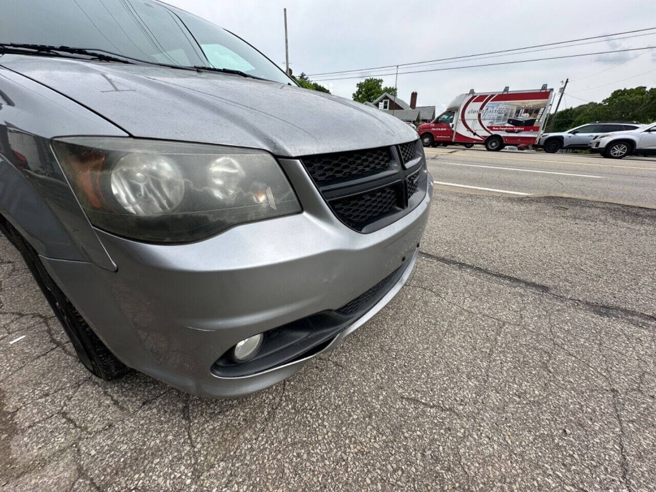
- farther item, the point at (117, 189) vs the point at (417, 369): the point at (417, 369)
- camera range to the point at (281, 278): 0.954 m
- farthest of the minivan front end located at (263, 277) and the point at (487, 347): the point at (487, 347)
